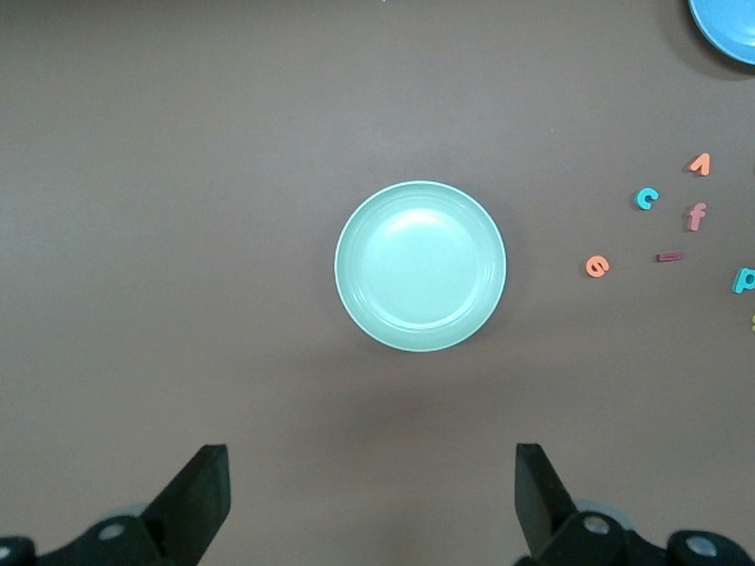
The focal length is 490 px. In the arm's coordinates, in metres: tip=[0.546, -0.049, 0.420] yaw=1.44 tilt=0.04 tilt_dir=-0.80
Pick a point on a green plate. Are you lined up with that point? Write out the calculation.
Green plate: pixel (421, 266)
Going straight down, the gripper lands at: (405, 280)
Error right in the image ≈ 0.019 m
Error up in the image ≈ 0.017 m
Image right, in the arm's axes = (cos(yaw), sin(yaw)) = (cos(1.44), sin(1.44)) = (0.130, 0.991)
Image up, in the arm's axes = (-sin(yaw), cos(yaw)) = (-0.991, 0.130)
Move = error right × image right + error up × image up = 0.019 × (0.130, 0.991) + 0.017 × (-0.991, 0.130) = (-0.014, 0.021) m
Goal = tip + move = (0.546, -0.049) + (-0.014, 0.021) = (0.532, -0.028) m
Length of the move = √((-0.014)² + 0.021²) = 0.025 m
Lined up (within 0.02 m)? 0.025 ≥ 0.02, so no
